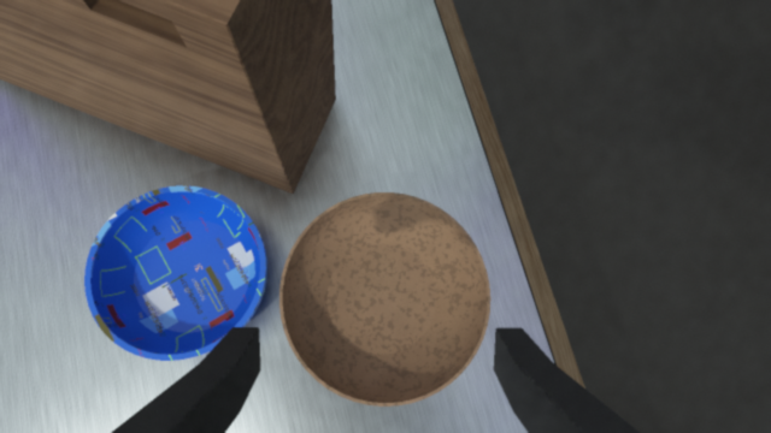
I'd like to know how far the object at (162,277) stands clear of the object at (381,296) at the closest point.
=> 9 millimetres
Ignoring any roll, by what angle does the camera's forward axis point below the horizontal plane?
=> 76 degrees
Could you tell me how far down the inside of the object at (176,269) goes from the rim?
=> 27 millimetres
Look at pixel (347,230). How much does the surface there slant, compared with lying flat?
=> 44 degrees
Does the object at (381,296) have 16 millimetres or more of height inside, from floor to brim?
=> yes
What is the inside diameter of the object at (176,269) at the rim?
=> 88 millimetres
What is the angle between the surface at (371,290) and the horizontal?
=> 0 degrees
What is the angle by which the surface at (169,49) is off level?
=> 90 degrees
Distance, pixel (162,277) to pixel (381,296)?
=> 130 millimetres
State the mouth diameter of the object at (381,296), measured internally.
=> 111 millimetres
